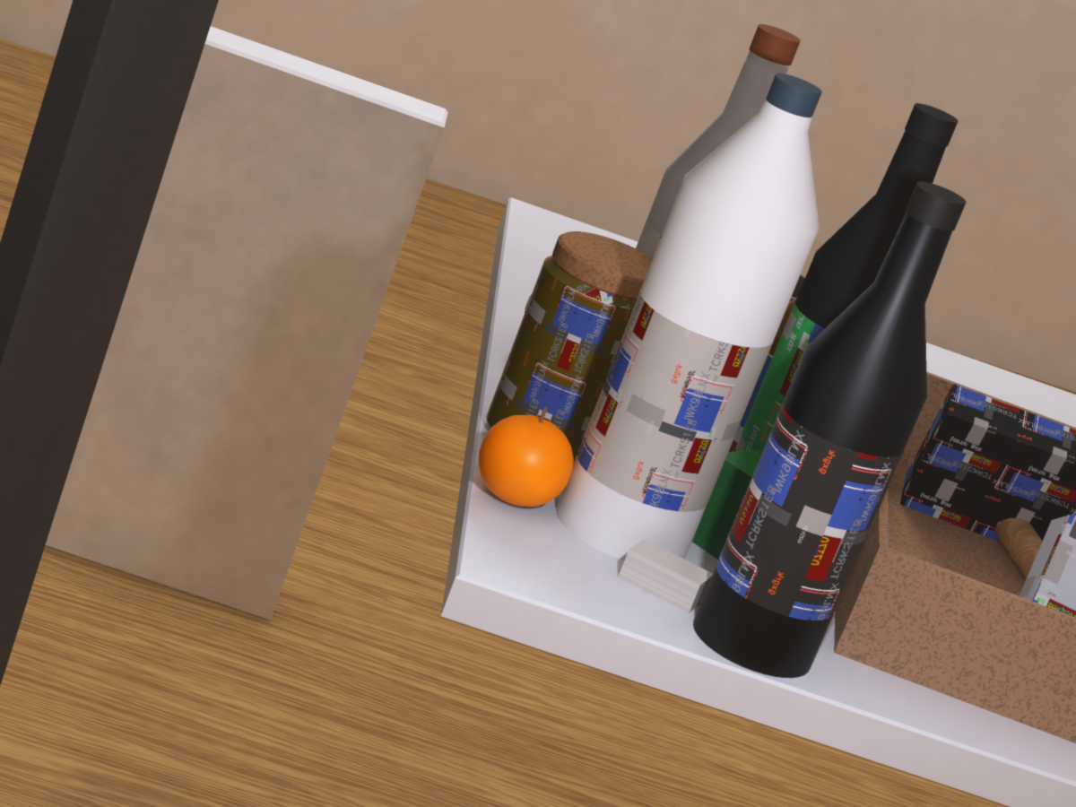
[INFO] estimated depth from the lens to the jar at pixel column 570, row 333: 6 ft
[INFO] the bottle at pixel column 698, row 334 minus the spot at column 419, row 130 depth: -4 ft
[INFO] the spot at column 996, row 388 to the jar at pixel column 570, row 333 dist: 2 ft
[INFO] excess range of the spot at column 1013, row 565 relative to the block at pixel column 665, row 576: 1 ft
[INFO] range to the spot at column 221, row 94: 10 ft
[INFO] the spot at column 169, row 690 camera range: 10 ft
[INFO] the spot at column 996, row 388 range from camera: 8 ft
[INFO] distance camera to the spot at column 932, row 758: 5 ft
